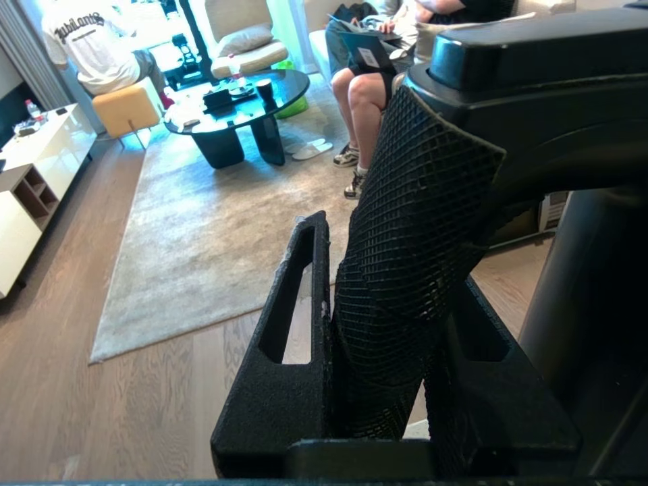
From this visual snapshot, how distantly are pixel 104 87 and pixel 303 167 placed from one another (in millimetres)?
1930

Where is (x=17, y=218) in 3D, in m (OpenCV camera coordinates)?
(-1.785, -0.144, 2.506)

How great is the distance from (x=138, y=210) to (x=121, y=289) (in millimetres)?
809

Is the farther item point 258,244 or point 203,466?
point 258,244

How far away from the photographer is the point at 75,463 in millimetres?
1501

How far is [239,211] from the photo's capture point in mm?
2549

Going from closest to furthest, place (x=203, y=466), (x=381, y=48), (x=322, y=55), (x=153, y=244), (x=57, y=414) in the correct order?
(x=203, y=466)
(x=57, y=414)
(x=381, y=48)
(x=153, y=244)
(x=322, y=55)

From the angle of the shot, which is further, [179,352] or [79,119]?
[79,119]

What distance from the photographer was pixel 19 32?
3.727 meters

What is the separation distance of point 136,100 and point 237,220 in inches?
72.13

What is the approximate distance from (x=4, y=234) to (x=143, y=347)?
1190 mm

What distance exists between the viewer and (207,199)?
275.7 centimetres

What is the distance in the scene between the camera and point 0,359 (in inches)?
79.43

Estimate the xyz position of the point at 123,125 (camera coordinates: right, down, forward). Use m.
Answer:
(-1.693, -0.993, 3.633)

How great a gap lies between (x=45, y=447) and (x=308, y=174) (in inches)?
73.84

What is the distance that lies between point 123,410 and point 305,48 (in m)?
3.587

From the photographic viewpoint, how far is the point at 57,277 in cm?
245.1

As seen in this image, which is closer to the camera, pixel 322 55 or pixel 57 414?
pixel 57 414

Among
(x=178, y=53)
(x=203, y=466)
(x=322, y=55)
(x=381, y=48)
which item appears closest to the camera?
(x=203, y=466)

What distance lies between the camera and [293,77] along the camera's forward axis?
9.474 ft

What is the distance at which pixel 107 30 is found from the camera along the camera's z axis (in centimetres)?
329.7

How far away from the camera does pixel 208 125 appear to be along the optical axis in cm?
257.4

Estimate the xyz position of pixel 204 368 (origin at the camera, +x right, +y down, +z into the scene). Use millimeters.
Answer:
(-474, 494, 1701)
